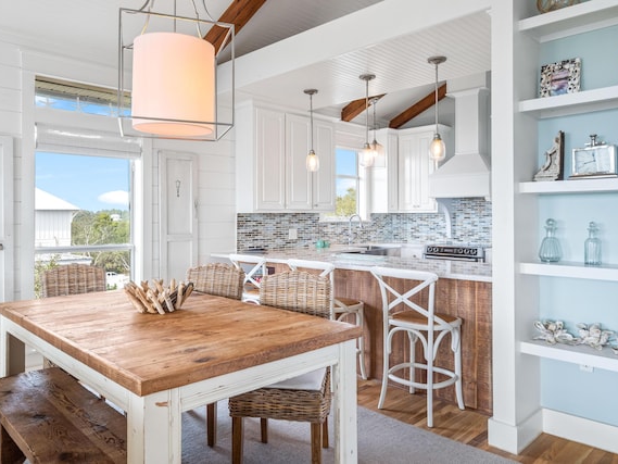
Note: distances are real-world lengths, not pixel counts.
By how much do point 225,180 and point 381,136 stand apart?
2.62 meters

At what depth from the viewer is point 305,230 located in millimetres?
5809

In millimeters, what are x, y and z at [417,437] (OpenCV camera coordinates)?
(614, 1163, 2666)

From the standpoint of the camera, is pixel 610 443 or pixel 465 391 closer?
pixel 610 443

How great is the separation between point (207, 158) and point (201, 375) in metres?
3.55

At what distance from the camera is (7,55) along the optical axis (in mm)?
3453

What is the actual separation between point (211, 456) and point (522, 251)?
201 centimetres

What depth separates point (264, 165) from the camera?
15.8 ft

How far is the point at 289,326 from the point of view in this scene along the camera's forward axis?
1961mm

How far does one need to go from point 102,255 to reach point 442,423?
3.06m

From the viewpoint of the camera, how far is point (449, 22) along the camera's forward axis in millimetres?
2803

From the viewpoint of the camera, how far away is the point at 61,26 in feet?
11.7

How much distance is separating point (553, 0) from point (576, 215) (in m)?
1.18

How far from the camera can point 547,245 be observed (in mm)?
2663

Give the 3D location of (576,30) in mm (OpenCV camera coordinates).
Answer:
(1469, -1105, 2611)

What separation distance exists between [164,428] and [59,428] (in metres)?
0.66

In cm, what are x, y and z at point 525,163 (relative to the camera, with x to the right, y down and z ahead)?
(121, -38, 265)

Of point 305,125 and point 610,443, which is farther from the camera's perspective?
point 305,125

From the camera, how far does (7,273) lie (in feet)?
11.3

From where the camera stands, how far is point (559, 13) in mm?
2441

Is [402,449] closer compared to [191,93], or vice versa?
[191,93]

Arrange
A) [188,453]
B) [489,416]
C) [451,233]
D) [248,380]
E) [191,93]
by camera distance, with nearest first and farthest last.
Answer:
[248,380], [191,93], [188,453], [489,416], [451,233]

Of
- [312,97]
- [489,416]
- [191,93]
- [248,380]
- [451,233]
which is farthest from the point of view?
[451,233]
